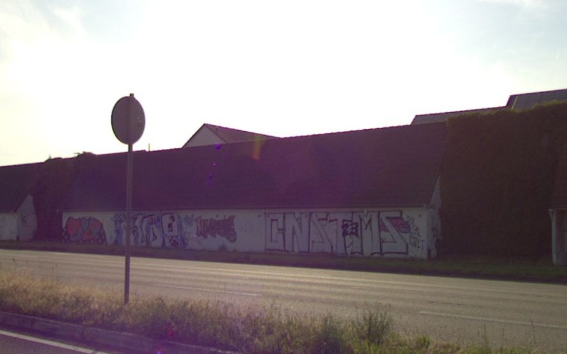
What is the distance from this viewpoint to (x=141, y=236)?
39922mm

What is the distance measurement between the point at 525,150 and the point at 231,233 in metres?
15.4

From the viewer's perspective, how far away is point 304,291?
44.6 ft

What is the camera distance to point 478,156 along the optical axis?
103 feet

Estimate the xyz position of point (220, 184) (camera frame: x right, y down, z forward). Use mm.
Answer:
(-3774, 415, 37699)

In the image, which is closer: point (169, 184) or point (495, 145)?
point (495, 145)

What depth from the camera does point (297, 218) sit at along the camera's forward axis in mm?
33529

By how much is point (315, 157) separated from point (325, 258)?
889 centimetres

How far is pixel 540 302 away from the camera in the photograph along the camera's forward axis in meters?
13.0

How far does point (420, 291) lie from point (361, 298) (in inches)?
108

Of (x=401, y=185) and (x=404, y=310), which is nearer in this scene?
(x=404, y=310)

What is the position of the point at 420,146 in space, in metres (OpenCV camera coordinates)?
(6.50, -1.42, 32.16)

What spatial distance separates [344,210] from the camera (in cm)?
3207

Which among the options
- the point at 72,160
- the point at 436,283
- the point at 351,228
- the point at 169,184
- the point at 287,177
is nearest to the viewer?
the point at 436,283

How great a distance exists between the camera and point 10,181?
5146 cm

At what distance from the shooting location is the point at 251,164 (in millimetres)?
37556

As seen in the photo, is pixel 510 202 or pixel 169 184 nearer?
pixel 510 202

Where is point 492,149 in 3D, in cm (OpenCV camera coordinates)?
(940, -118, 3083)

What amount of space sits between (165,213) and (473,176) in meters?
17.9

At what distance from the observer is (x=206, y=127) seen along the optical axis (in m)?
57.4

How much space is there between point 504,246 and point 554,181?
11.0 feet

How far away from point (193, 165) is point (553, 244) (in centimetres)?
2090

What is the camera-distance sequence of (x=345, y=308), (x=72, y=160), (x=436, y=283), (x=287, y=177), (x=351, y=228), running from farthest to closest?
(x=72, y=160) → (x=287, y=177) → (x=351, y=228) → (x=436, y=283) → (x=345, y=308)
